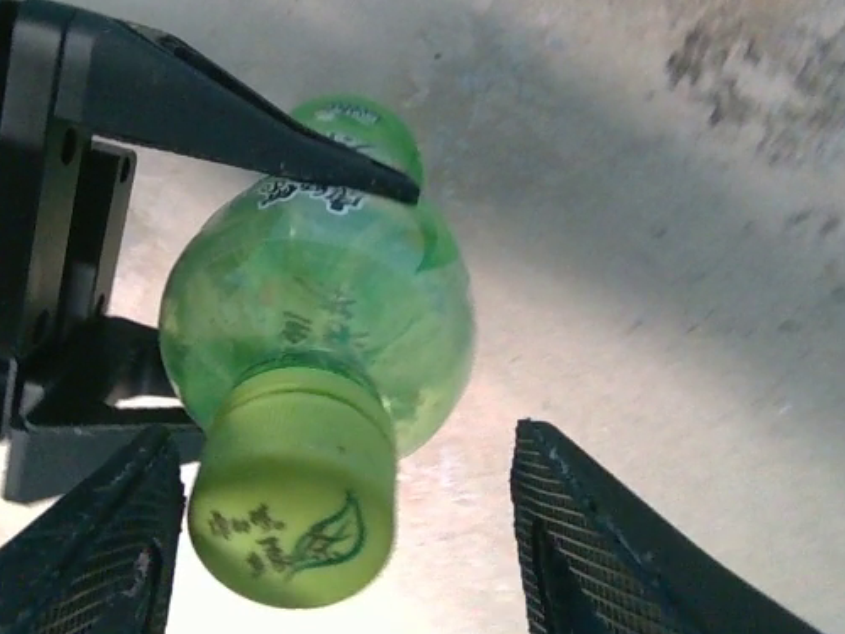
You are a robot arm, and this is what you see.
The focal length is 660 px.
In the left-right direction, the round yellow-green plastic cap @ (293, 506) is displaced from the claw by 0.7 centimetres to the left.
